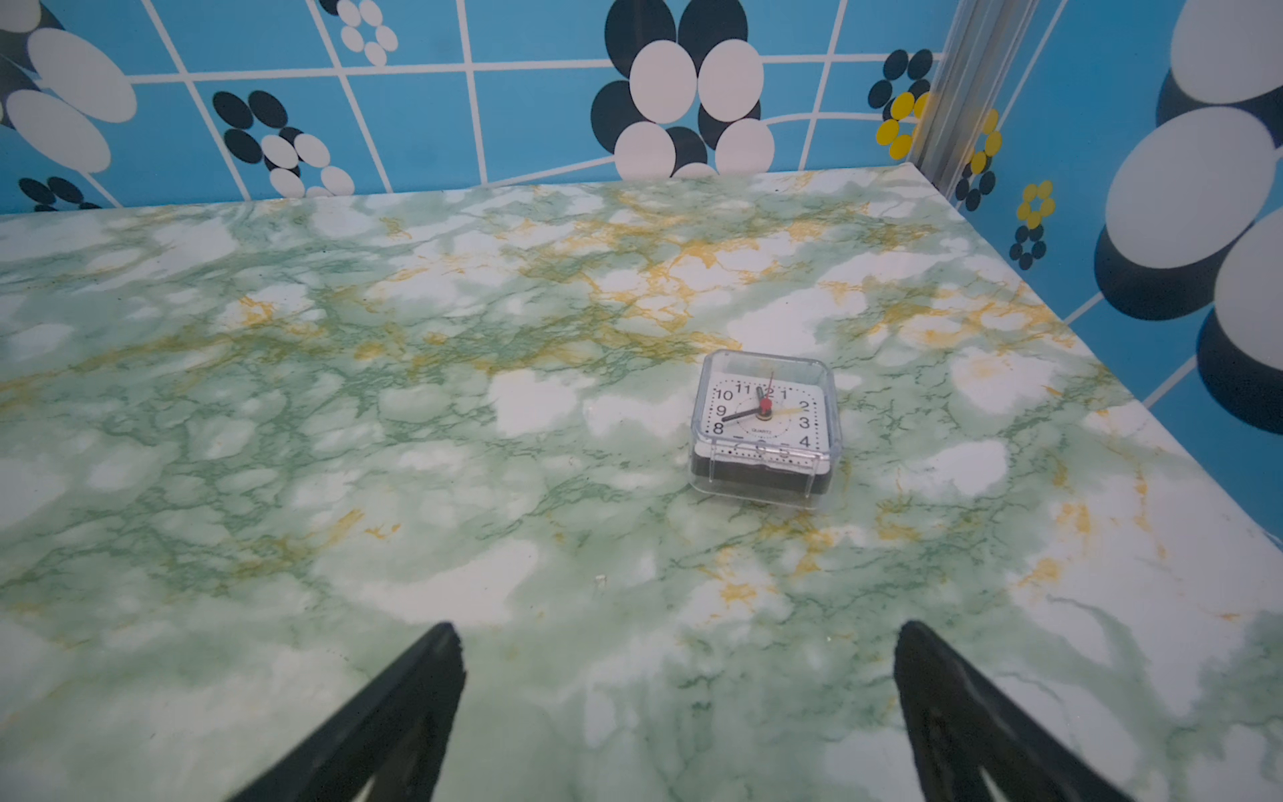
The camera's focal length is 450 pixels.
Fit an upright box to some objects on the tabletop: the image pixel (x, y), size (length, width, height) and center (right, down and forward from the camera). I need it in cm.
clear square alarm clock: [765, 428], [6.0, 5.8, 2.7], [5.4, 1.1, 20.2] cm

